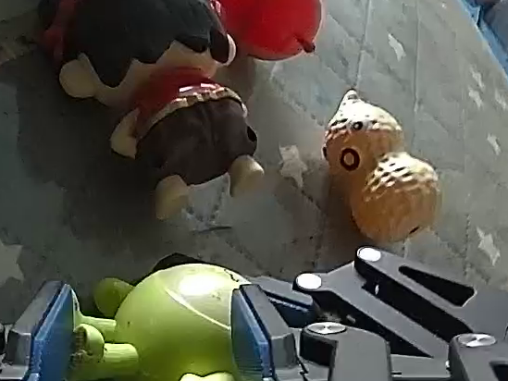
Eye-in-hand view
pixel of the red ball toy - (276, 10)
dark-haired doll visible - Y.
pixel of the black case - Black case not found.
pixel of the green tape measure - Not in this picture.
max dimension of the peanut toy - 72 mm.
